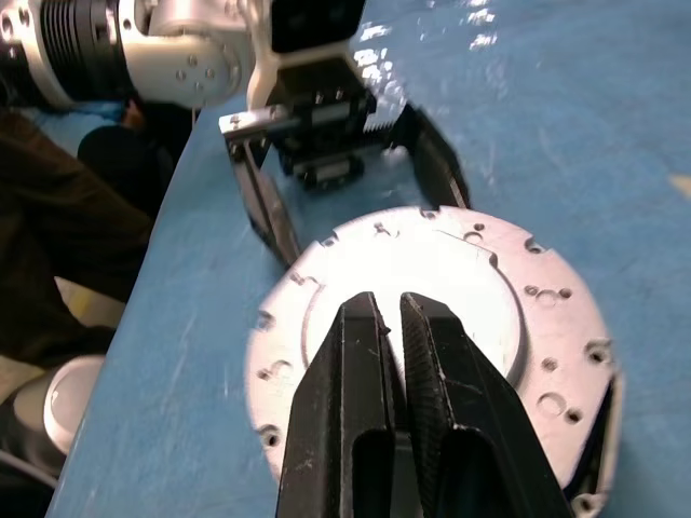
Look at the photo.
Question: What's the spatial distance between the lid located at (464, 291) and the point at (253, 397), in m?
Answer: around 0.058 metres

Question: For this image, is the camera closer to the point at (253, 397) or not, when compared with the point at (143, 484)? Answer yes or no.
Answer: yes

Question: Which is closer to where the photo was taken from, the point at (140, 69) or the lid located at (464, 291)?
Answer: the lid located at (464, 291)

